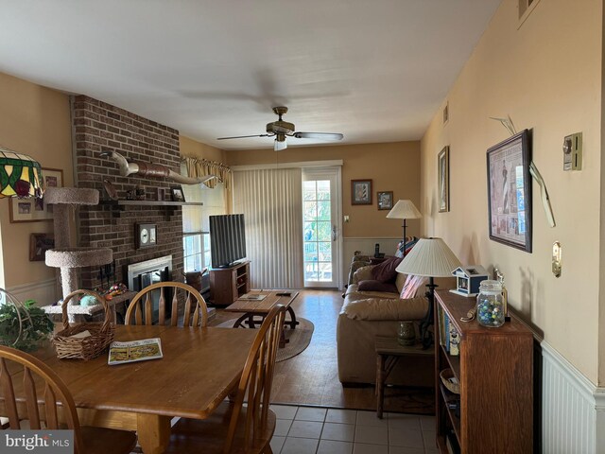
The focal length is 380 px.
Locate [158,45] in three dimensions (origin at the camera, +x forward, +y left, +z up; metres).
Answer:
(2.44, 0.92, 1.16)

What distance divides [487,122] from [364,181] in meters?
3.92

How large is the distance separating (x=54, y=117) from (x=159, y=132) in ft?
4.50

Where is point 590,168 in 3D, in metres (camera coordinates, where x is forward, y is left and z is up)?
(1.21, -0.92, 0.19)

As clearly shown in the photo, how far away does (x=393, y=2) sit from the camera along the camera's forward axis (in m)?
1.99

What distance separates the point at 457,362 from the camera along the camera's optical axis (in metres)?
1.92

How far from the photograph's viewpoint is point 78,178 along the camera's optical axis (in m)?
3.49

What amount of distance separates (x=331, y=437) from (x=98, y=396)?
1510 mm

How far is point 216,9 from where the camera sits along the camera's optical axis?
2025 mm

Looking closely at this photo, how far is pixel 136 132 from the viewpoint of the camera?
4.18 meters

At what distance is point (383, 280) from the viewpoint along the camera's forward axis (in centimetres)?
468

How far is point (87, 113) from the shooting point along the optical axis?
137 inches

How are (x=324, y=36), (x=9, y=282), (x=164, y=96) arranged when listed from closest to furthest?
(x=324, y=36), (x=9, y=282), (x=164, y=96)

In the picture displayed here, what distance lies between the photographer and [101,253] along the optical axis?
2.85 m

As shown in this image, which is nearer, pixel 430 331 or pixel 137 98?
pixel 430 331

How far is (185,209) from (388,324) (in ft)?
11.7

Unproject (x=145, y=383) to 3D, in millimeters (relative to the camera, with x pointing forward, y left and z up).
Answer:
(1426, 589, -586)

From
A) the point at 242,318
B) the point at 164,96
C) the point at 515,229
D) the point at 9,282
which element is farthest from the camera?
the point at 242,318

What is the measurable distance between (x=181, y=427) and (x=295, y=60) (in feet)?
7.77

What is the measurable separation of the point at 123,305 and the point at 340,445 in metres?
2.49

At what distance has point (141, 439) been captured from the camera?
1.31 metres

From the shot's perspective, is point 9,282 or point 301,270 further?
point 301,270
